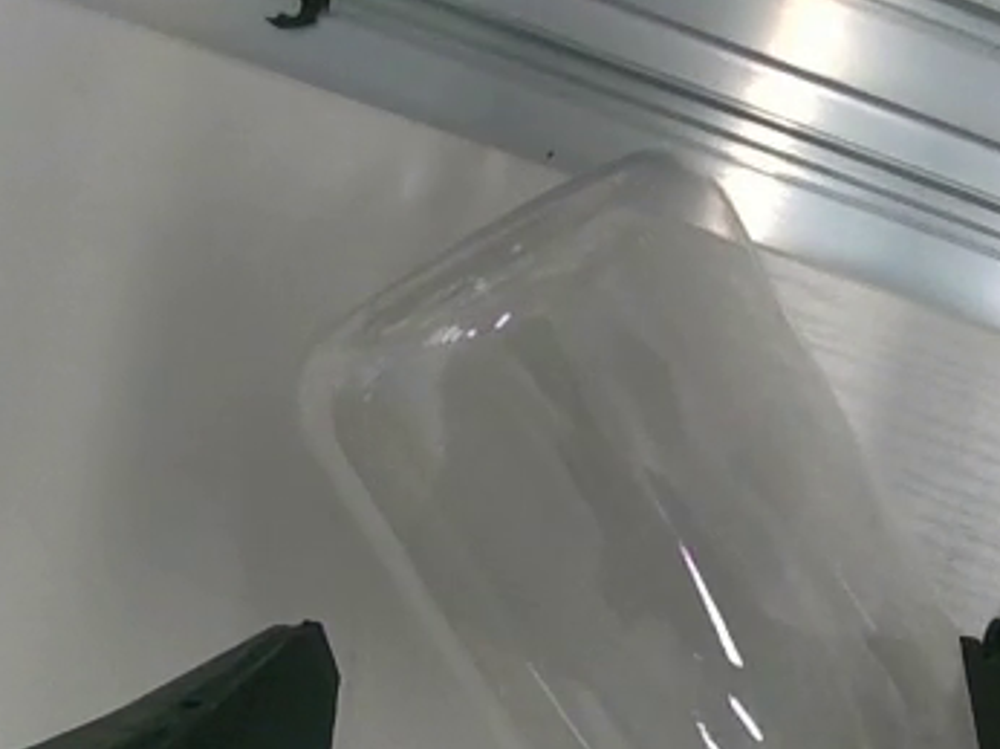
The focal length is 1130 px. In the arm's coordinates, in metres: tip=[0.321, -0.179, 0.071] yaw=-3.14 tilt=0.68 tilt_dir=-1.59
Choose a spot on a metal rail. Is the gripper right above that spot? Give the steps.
Metal rail: pixel (891, 67)
Going straight down, the gripper lands at: (652, 552)
Error right in the image: about 0.041 m
Error up in the image: about 0.083 m
Image right, in the arm's axes = (cos(yaw), sin(yaw)) = (cos(-3.14), sin(-3.14)) = (-1.000, -0.002)
Image up, in the arm's axes = (-sin(yaw), cos(yaw)) = (0.002, -1.000)
Move = error right * image right + error up * image up = 0.041 * (-1.000, -0.002) + 0.083 * (0.002, -1.000) = (-0.041, -0.083) m
Target = tip + move = (0.321, -0.179) + (-0.041, -0.083) = (0.280, -0.262) m
Length of the move = sqrt((-0.041)^2 + (-0.083)^2) = 0.093 m
Lined up (within 0.02 m)? 0.093 >= 0.02, so no
